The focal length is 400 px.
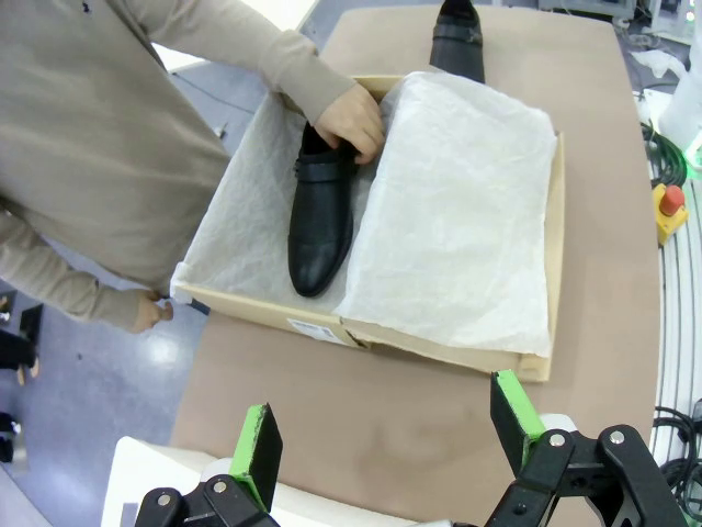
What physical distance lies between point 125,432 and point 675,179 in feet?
7.25

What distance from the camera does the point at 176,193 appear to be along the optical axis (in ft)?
2.06

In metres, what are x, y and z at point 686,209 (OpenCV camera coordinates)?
(0.604, -0.109, 0.531)

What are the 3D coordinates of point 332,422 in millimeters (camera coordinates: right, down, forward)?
(-22, 180, 448)

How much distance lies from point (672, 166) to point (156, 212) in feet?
3.04

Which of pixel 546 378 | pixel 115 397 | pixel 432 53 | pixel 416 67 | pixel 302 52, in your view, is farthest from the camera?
pixel 115 397

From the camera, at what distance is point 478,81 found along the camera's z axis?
0.56 meters

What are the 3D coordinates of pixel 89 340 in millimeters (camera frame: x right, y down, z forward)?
(-1483, 404, 1894)

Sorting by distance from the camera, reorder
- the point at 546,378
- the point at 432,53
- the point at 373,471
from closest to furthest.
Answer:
the point at 546,378 < the point at 373,471 < the point at 432,53

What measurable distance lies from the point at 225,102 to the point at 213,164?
165.5cm

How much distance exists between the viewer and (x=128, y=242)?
59.7cm

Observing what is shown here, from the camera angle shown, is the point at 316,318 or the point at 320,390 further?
the point at 320,390

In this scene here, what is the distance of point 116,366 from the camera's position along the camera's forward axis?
5.794 ft

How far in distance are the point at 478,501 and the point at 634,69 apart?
2.21m

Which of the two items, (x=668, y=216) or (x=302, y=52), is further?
(x=668, y=216)

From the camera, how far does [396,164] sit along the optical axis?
42.3 centimetres

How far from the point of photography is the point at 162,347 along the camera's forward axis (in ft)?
5.65

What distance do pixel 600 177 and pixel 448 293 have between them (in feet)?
1.00

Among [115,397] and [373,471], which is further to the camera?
[115,397]

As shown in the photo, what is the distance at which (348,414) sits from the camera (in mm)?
447

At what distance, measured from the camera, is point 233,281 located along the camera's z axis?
50.4 cm

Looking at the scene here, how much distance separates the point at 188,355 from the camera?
1.67 meters

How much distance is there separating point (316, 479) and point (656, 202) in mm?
655
